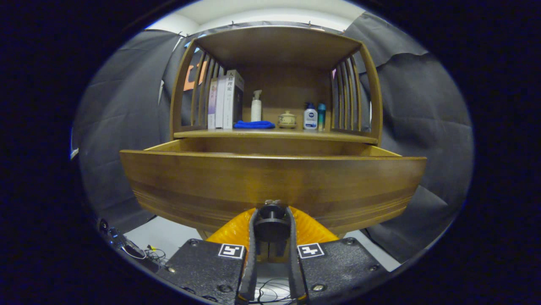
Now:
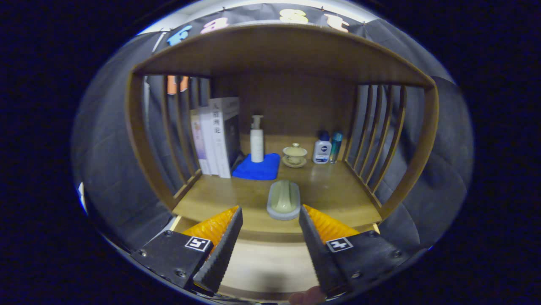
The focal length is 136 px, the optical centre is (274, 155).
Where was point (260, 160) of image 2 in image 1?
[258, 120]
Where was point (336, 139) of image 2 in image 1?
[321, 108]
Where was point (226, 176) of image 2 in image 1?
[229, 127]
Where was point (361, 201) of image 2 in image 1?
[350, 135]
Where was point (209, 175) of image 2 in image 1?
[213, 128]
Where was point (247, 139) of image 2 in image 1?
[248, 110]
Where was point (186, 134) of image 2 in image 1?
[205, 92]
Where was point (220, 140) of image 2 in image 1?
[230, 95]
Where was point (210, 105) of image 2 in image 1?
[227, 74]
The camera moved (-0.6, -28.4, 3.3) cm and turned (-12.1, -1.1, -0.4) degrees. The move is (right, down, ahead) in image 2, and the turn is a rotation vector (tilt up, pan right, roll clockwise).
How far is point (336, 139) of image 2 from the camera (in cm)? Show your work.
In image 1: (321, 108)
Lens distortion: too large to triangulate
Depth by eye ≈ 46.3 cm
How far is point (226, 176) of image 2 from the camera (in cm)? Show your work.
In image 1: (229, 127)
Lens distortion: too large to triangulate
Depth by eye ≈ 39.6 cm
